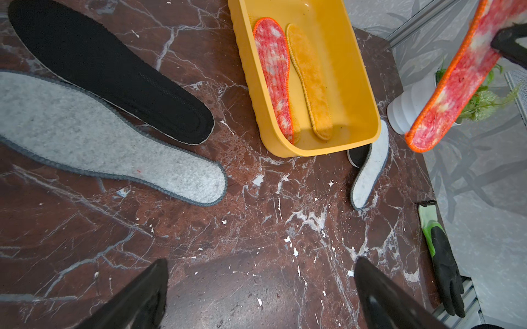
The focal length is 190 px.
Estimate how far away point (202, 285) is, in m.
0.227
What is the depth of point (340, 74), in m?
0.398
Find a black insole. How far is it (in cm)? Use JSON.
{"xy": [68, 41], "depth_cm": 21.1}
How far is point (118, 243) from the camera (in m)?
0.199
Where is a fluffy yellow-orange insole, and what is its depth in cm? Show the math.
Position in the image: (304, 57)
Edge pixels: (294, 24), (329, 139)
Size in pixels = sqrt((329 - 294)^2 + (139 - 24)^2) = 120 px
Real size: about 23.9 cm
Distance = focal length * real size / size in pixels = 190 * 23.9 / 120 = 37.8 cm
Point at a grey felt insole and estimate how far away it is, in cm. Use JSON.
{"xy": [59, 125], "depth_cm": 19.2}
